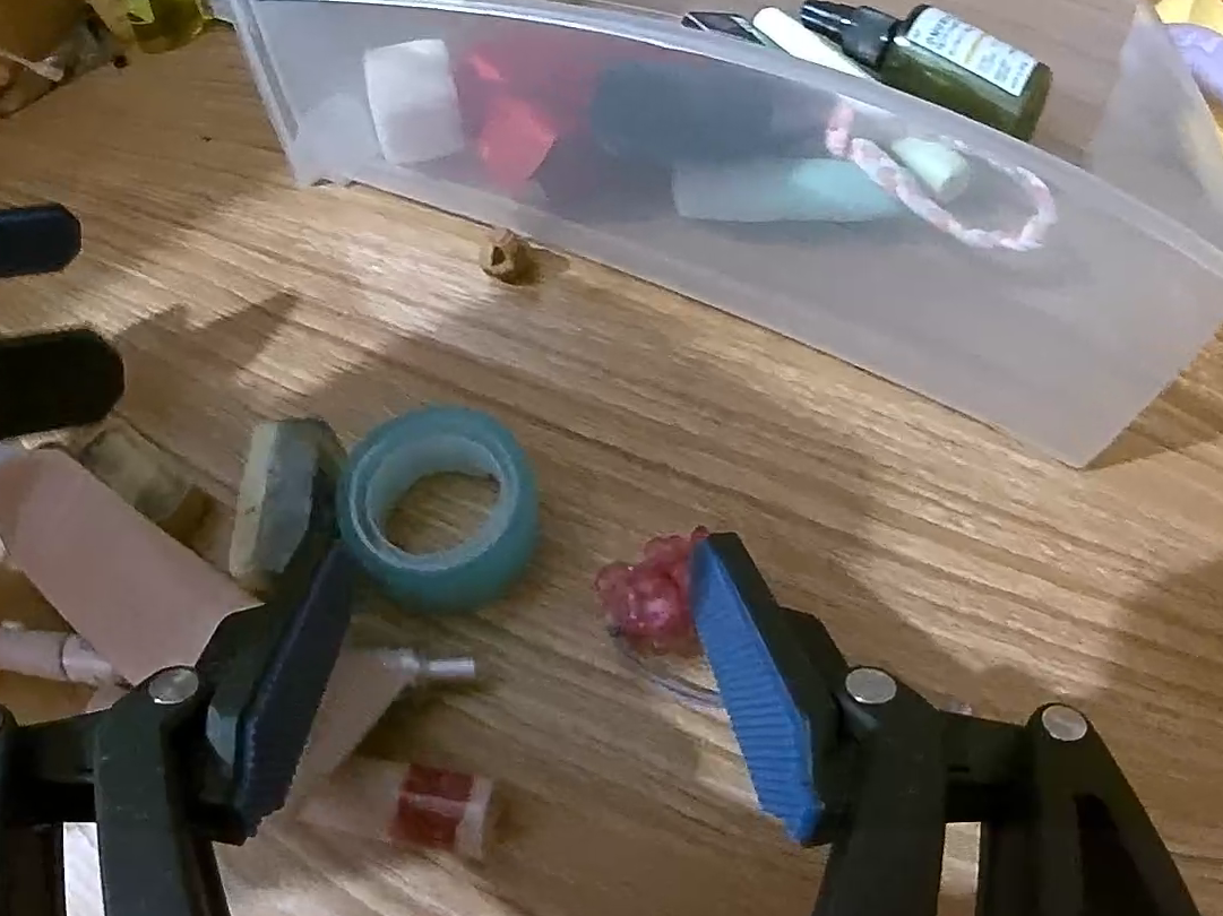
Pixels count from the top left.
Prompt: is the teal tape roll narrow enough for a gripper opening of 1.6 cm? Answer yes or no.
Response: no

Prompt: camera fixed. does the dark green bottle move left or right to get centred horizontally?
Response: left

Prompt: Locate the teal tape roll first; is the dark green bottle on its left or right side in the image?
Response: right

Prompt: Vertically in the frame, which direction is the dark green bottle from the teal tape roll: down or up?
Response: up

